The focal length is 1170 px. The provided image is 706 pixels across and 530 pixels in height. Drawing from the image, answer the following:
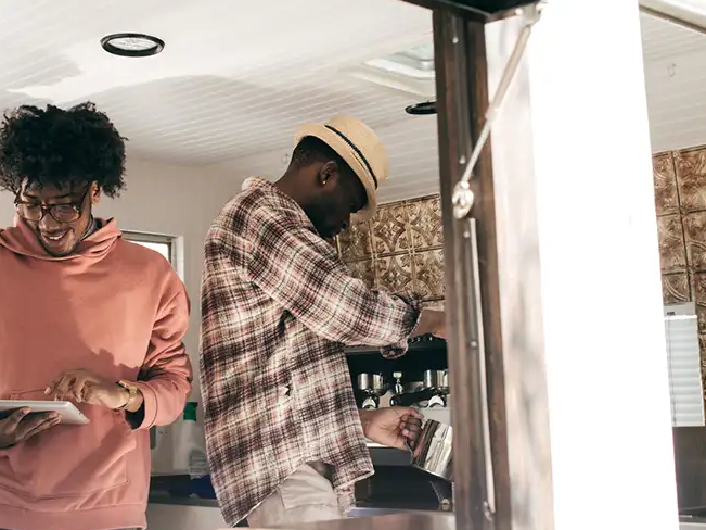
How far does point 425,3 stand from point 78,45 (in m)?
2.48

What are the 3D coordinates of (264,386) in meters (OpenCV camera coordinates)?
(-0.14, 0.19, 1.83)

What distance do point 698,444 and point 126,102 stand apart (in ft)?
7.40

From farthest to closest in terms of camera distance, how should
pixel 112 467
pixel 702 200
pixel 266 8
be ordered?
1. pixel 702 200
2. pixel 266 8
3. pixel 112 467

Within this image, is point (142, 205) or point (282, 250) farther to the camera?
point (142, 205)

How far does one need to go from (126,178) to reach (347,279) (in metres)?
3.23

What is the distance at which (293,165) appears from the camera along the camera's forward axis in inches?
82.6

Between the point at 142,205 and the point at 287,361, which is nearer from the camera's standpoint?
the point at 287,361

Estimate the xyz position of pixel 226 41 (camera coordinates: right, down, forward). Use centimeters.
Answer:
(-39, -68, 354)

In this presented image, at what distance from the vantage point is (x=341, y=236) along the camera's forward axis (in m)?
5.58

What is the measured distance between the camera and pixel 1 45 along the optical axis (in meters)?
3.44

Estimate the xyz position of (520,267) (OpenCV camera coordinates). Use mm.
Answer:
(177, 3, 1268)

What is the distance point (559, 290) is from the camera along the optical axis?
1.49 metres

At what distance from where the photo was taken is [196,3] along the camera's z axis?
10.6ft

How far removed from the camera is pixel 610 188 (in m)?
1.65

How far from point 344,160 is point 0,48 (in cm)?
183

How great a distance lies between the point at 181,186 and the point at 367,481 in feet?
6.21

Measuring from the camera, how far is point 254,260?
182 cm

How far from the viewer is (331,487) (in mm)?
1846

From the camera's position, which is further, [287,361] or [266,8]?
[266,8]

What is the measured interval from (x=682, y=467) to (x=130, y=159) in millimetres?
2570

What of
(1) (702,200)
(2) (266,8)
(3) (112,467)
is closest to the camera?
(3) (112,467)

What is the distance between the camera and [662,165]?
475 centimetres
